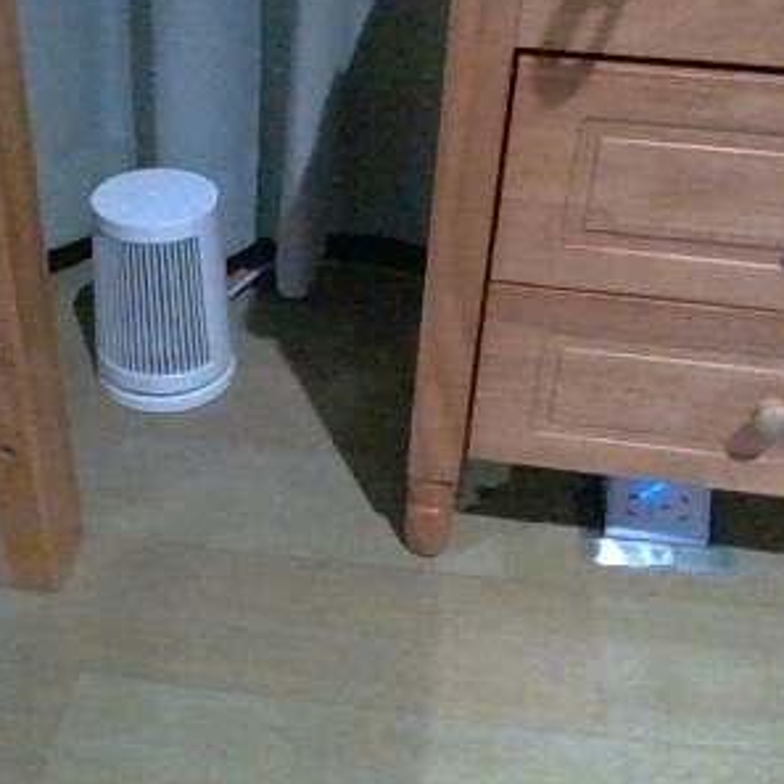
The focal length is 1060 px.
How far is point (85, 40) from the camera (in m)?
0.909
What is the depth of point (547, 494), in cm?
84.0
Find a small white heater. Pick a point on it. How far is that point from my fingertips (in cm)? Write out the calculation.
Where the fingertips would meet: at (402, 516), depth: about 10.2 cm
Small white heater: at (162, 299), depth: about 90.5 cm
Forward = object depth - fingertip depth = 90.5 - 10.2 = 80.3 cm
Right of the fingertips: about -13.6 cm
Down from the fingertips: about -1.7 cm
Distance = sqrt(forward^2 + right^2 + down^2) = sqrt(80.3^2 + (-13.6)^2 + (-1.7)^2) = 81.5 cm
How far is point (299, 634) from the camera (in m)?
0.734
